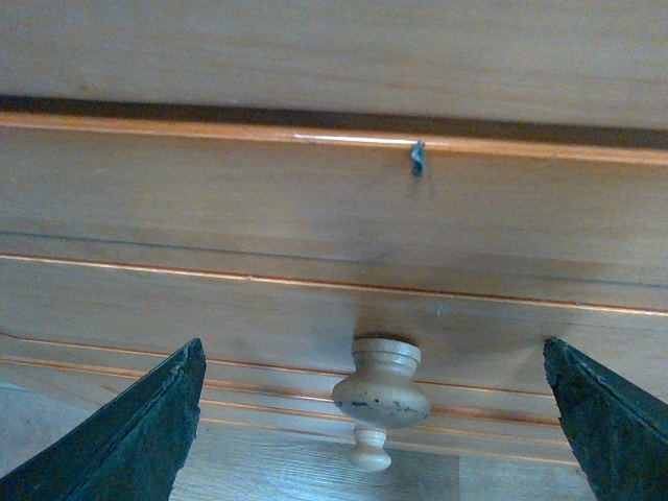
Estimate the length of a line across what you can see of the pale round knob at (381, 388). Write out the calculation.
True size ~ 2.2 cm
Endpoints: (381, 339), (381, 428)
Size in the image = 428 - 339 = 89 px
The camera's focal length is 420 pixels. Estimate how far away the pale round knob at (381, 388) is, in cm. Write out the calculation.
Distance from the camera = focal length * true size / size in the image = 420 * 2.2 / 89 = 10.4 cm
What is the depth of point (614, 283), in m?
0.073
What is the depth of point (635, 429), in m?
0.073
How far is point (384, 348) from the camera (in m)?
0.098
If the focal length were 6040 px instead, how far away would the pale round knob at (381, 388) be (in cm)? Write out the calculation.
Distance from the camera = focal length * true size / size in the image = 6040 * 2.2 / 89 = 149.3 cm
